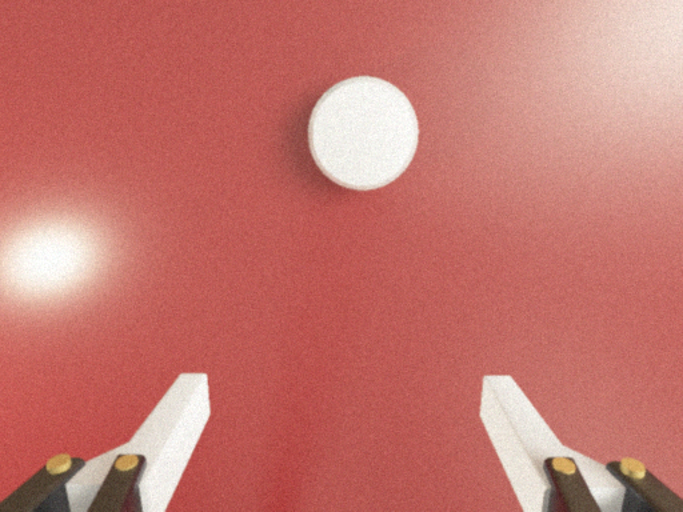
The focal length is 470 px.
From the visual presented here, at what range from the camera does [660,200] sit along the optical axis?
40.3 cm

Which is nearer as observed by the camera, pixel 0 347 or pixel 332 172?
pixel 332 172

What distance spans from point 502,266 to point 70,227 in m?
0.39

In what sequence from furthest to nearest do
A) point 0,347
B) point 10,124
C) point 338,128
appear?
1. point 0,347
2. point 10,124
3. point 338,128

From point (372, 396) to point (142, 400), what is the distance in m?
0.23

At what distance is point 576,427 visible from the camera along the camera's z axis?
0.46 meters

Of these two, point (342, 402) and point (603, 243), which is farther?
point (342, 402)

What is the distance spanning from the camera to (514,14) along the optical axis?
36.8 cm

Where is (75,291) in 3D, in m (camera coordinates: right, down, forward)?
(-0.249, 0.033, 0.441)

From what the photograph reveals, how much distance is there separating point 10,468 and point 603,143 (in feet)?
2.16

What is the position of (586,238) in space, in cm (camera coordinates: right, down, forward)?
(21.5, -1.6, 41.3)

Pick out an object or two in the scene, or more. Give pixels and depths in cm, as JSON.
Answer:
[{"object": "can", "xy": [363, 134], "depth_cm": 36.1}]

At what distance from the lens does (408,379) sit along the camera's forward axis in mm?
455

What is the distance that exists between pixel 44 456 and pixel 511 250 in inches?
20.21

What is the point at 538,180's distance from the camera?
1.317ft

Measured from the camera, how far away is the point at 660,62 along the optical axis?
0.37 metres

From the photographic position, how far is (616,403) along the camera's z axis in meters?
0.46

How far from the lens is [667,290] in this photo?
1.390ft
